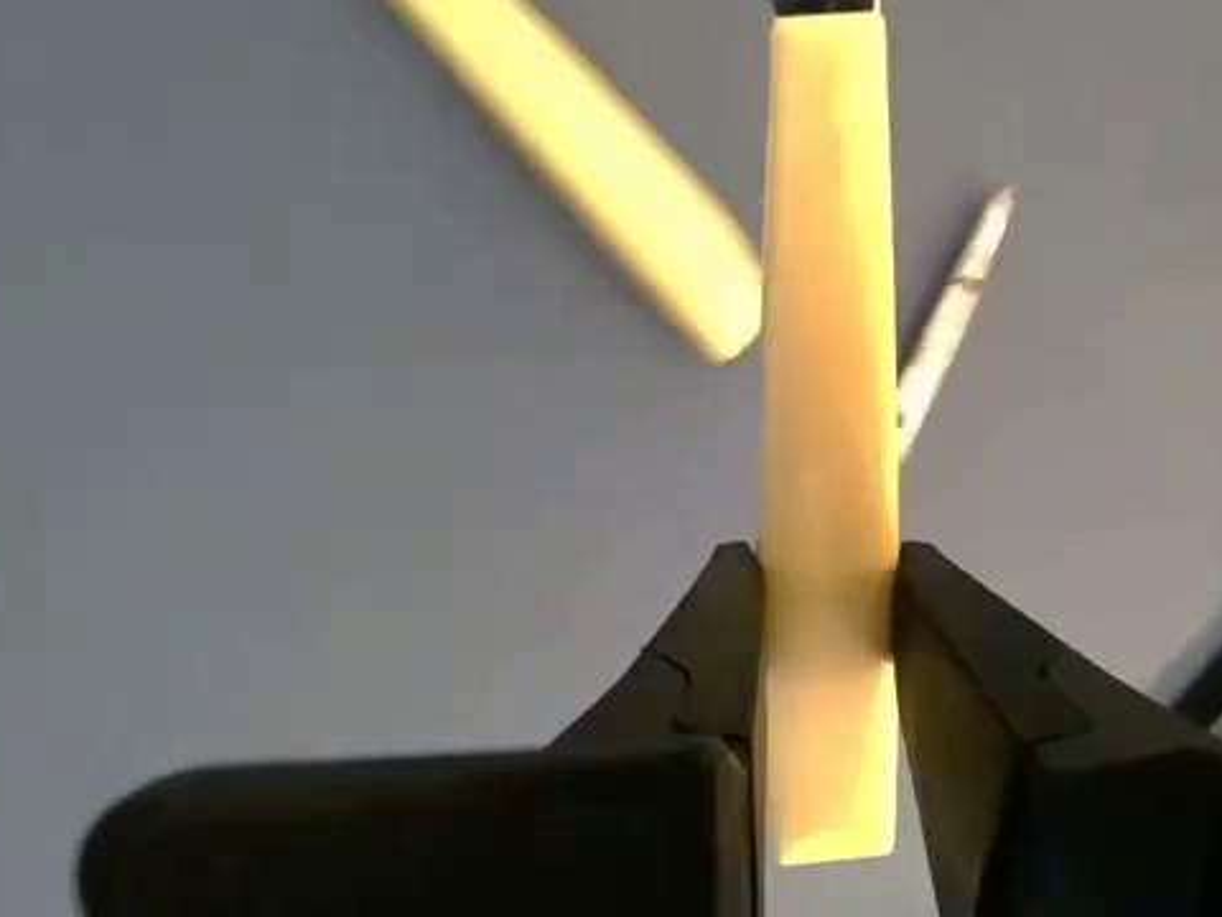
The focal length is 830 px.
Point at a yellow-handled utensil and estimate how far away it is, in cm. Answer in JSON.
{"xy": [828, 383], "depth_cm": 9.0}
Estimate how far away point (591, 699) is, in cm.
20.8
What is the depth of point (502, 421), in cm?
16.9
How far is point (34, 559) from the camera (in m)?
0.14
